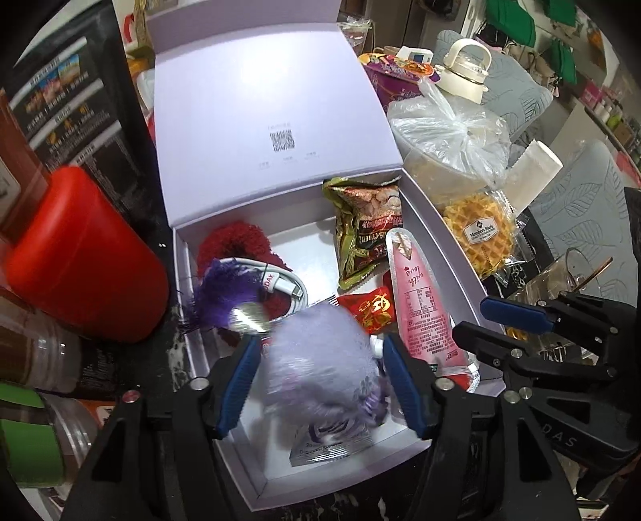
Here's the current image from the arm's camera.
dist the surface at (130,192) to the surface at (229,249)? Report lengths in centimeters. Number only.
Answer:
13.4
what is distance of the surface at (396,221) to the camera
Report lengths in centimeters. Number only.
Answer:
20.6
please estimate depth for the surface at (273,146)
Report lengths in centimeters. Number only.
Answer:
18.8
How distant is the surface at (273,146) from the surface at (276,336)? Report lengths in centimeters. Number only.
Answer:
16.1
